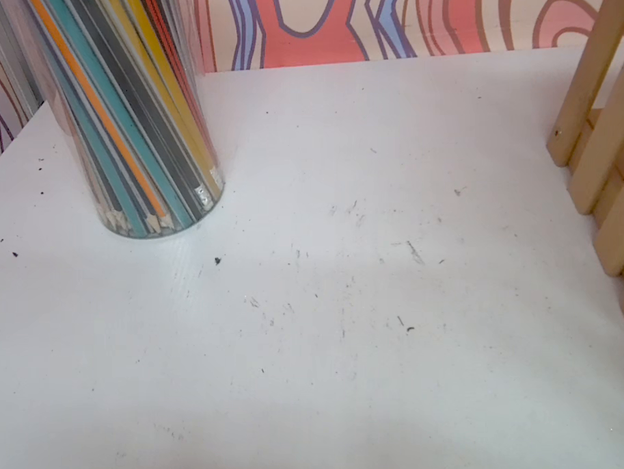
Is it the case that pixel <353, 81> is closer to the camera than pixel <378, 300>?
Answer:
No
How much distance separates the camera from pixel <66, 431>? Reply in plain English.
Answer:
In this image, the depth of pixel <66, 431> is roughly 18.0 centimetres.
Measured from the camera, is pixel <299, 435> farther than pixel <463, 295>?
Answer:
No
